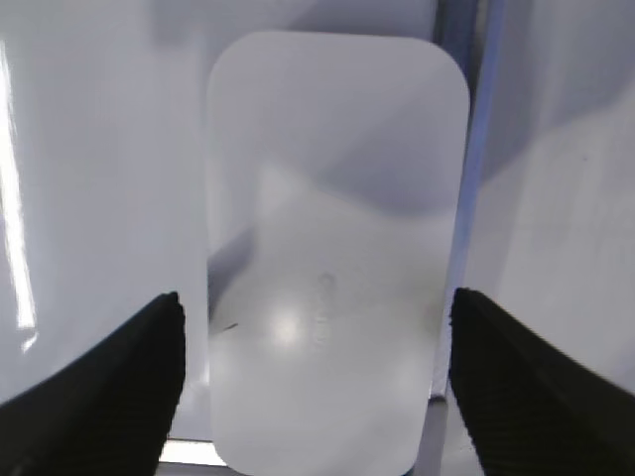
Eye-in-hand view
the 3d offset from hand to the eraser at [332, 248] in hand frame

0.2 in to the right / 0.6 in up / 0.4 in forward.

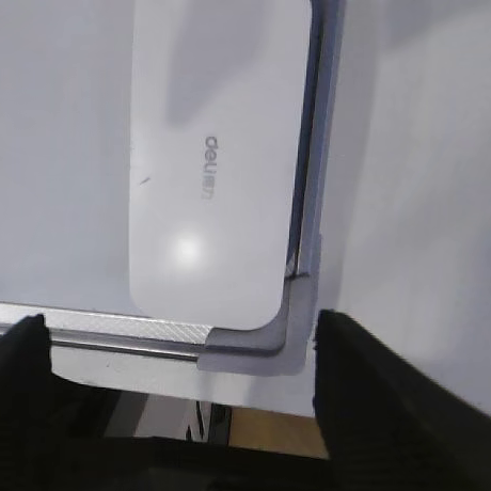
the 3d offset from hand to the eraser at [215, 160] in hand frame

0.6 in to the right / 0.7 in up / 3.4 in forward.

